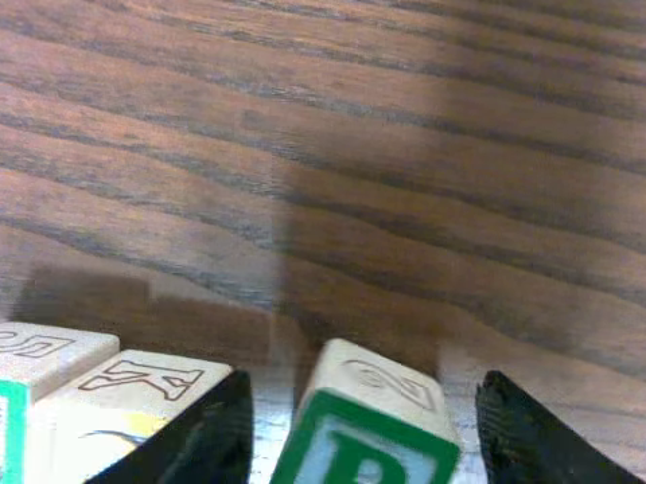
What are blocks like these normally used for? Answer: Playing and learning letters
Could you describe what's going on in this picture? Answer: A few pale blocks with letters or symbols on them sit on a dark wood-grain surface. One block with a green face is between two black gripper fingers at the bottom of the view, and others sit together at the lower left. A shadow falls across the wood.
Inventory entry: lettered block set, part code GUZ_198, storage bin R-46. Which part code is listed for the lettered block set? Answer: The part code listed is GUZ_198.
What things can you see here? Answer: Marked blocks, black gripper fingers, wood-grain surface
